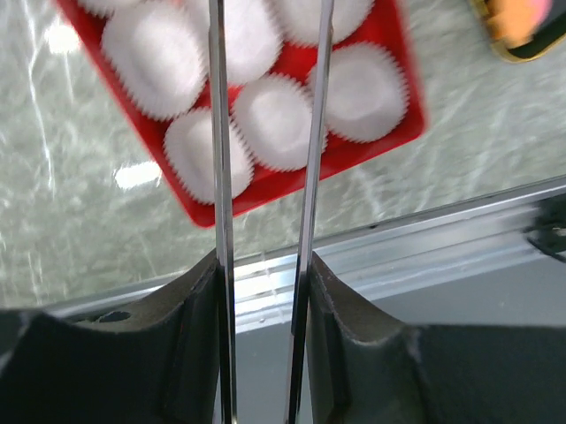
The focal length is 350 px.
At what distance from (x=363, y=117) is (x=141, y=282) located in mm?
283

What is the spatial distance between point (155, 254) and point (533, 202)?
0.407m

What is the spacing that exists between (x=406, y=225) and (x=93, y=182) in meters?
0.314

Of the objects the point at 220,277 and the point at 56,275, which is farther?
the point at 56,275

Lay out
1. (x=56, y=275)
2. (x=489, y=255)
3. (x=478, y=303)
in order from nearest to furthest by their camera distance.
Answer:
1. (x=56, y=275)
2. (x=489, y=255)
3. (x=478, y=303)

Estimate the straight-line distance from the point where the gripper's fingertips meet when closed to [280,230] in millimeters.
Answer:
209

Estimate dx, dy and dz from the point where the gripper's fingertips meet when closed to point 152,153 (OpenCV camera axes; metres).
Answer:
(-0.089, -0.063, 0.105)

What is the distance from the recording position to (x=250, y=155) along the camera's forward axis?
29.2 centimetres

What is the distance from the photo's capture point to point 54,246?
0.345 meters

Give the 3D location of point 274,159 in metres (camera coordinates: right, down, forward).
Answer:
(-0.006, -0.048, 0.306)

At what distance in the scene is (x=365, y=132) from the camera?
0.300 metres

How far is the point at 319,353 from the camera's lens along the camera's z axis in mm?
78

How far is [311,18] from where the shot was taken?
26.6 cm

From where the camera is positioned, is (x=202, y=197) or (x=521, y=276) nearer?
(x=202, y=197)

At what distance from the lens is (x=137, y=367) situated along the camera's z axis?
5.3 cm

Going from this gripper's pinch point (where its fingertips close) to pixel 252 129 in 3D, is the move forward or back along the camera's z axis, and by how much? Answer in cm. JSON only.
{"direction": "forward", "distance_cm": 14.6}

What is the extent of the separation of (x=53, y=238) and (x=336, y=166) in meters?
0.286

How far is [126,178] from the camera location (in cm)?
32.1

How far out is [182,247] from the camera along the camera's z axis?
358 millimetres

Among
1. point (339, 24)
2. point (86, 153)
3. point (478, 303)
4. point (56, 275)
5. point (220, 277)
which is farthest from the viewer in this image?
point (478, 303)

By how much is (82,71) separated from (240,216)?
0.599 feet

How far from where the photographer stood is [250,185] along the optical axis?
31.3 cm

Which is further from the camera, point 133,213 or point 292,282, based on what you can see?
point 292,282

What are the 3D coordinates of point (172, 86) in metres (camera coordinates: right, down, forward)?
(-0.086, -0.100, 0.270)

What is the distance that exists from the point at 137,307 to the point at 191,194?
0.228 metres

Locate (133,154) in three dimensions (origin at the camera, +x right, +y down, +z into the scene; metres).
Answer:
(-0.134, -0.054, 0.312)

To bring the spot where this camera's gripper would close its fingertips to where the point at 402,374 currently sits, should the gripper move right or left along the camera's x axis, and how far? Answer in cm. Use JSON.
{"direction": "right", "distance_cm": 1.9}
